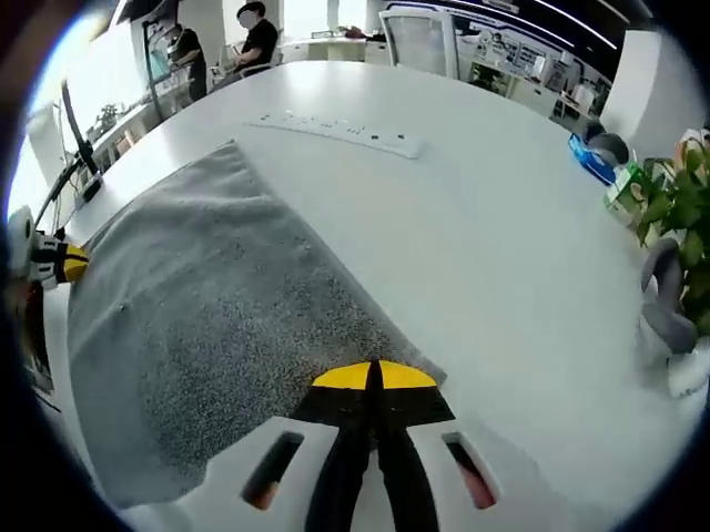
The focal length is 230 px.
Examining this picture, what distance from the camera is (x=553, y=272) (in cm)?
16.2

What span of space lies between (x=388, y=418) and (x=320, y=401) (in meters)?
0.026

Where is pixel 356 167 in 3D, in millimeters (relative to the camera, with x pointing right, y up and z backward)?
(-11, 90, -221)

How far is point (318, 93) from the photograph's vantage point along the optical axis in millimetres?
374

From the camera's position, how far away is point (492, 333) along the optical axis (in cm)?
13.4

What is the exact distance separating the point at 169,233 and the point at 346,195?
0.572ft

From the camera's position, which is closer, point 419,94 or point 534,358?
point 534,358

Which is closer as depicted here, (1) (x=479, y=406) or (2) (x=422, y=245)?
(1) (x=479, y=406)

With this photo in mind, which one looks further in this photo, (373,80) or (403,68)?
(403,68)

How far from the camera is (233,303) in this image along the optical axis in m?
0.130

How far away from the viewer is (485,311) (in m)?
0.142

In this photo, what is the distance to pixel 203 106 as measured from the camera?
0.411 meters

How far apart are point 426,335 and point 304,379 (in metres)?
0.075

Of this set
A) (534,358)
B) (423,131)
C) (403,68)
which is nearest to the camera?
(534,358)

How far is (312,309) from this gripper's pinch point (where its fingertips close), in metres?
0.051

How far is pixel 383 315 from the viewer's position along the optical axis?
0.137 metres

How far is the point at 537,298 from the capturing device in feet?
0.485

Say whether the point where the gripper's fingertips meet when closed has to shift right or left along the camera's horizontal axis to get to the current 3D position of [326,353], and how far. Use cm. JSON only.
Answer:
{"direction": "left", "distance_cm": 3.4}

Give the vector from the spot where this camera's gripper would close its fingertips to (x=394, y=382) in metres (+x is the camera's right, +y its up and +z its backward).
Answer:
(-0.001, 0.004, 0.041)

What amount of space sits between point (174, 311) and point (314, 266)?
0.110 m

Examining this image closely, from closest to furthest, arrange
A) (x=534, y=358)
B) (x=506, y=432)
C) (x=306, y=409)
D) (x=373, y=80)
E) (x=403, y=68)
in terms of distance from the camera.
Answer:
(x=306, y=409) < (x=506, y=432) < (x=534, y=358) < (x=373, y=80) < (x=403, y=68)

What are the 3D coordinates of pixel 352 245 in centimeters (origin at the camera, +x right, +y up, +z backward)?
(-1.1, 1.0, -16.8)

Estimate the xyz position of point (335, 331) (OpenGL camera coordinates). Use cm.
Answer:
(-1.8, -4.1, -12.6)

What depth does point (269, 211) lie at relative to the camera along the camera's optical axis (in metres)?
0.177

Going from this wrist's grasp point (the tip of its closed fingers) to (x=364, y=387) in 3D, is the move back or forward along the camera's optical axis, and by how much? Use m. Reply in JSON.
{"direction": "back", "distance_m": 0.045}

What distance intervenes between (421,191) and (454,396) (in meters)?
0.169

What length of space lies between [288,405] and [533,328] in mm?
167
